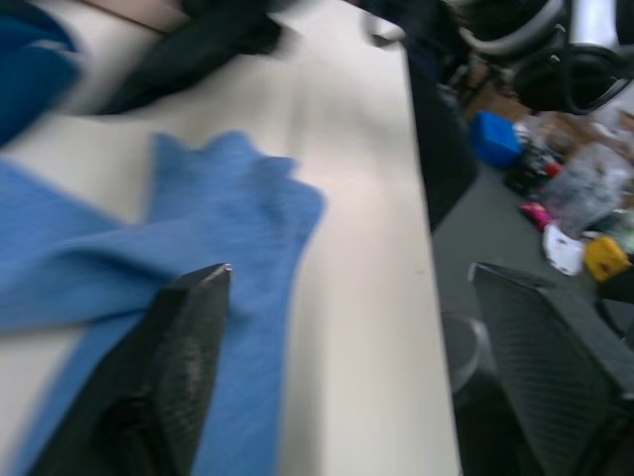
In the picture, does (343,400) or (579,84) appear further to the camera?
(579,84)

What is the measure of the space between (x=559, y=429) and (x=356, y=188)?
21.6 centimetres

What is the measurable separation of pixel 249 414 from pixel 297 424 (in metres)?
0.021

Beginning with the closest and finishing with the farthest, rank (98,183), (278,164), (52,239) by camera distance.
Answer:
(52,239) → (98,183) → (278,164)

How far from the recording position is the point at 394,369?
185mm

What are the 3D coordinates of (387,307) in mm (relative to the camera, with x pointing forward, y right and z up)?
(210, 39, -37)

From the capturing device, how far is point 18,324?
136mm

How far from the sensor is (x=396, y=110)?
1.245 feet

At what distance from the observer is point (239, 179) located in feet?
0.744

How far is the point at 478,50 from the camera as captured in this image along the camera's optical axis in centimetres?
26.3

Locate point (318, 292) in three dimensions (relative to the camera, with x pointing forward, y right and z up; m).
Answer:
(0.199, 0.002, -0.027)

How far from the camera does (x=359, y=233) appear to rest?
242mm

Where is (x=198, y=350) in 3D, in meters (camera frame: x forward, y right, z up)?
(0.074, -0.022, -0.021)

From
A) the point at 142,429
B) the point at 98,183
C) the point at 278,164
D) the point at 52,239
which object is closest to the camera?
the point at 142,429

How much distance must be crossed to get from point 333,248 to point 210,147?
0.318 feet

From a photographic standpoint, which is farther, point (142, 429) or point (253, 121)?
point (253, 121)

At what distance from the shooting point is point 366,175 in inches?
11.29

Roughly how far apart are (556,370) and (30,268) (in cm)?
16.9

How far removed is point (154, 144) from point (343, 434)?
181mm

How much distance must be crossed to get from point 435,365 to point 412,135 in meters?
0.227

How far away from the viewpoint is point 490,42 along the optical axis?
25.2 cm

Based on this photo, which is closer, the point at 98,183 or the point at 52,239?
the point at 52,239

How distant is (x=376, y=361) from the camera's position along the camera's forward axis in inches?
7.25
